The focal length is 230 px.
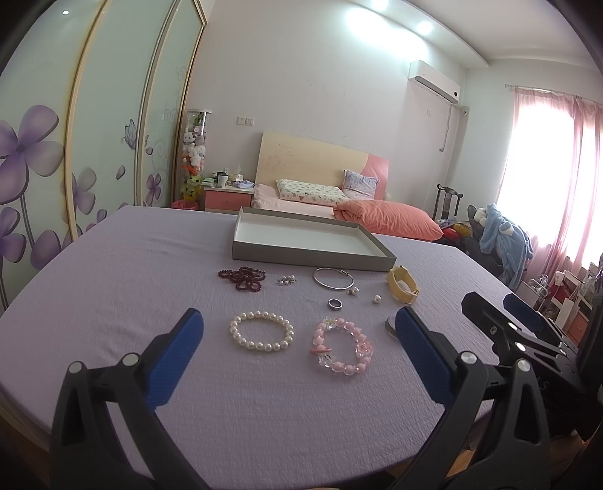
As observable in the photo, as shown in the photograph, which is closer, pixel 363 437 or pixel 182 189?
pixel 363 437

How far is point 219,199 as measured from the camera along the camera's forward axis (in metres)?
2.013

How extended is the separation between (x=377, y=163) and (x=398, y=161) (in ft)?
1.180

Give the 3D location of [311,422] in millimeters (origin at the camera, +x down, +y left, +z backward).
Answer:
(156, -10, -161)

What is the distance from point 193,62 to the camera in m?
1.624

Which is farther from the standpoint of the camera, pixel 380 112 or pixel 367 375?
pixel 380 112

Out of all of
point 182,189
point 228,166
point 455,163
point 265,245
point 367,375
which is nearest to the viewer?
point 367,375

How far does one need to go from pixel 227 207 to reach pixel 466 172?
9.876 ft

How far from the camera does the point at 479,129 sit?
6.933 ft

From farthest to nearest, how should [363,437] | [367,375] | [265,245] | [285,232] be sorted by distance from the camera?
1. [285,232]
2. [265,245]
3. [367,375]
4. [363,437]

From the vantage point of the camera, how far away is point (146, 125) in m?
1.170

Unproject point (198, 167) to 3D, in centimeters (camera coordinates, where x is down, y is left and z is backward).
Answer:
(-76.5, 99.2, -199.6)

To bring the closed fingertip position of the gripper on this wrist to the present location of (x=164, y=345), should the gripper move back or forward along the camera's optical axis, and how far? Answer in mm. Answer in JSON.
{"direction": "back", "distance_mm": 59}

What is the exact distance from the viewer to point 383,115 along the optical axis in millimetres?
2292

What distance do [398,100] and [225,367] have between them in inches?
120.17

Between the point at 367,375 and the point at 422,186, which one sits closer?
the point at 367,375

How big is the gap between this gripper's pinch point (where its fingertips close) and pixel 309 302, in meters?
0.204

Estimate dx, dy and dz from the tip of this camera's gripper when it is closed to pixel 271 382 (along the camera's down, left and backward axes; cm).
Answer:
(9.7, 2.8, -6.5)

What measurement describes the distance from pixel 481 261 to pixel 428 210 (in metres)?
1.441

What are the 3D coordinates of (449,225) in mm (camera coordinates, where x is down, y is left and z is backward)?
(-237, -1680, -2225)

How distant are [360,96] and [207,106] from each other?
65.41 inches

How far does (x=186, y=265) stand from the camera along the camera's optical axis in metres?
0.342

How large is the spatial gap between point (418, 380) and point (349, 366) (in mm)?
93

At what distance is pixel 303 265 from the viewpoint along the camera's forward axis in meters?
0.419

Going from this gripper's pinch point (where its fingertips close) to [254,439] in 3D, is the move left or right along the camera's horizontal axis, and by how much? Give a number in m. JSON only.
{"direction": "left", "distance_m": 0.037}

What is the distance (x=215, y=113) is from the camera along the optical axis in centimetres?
195.0

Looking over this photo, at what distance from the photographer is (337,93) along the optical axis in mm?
2098
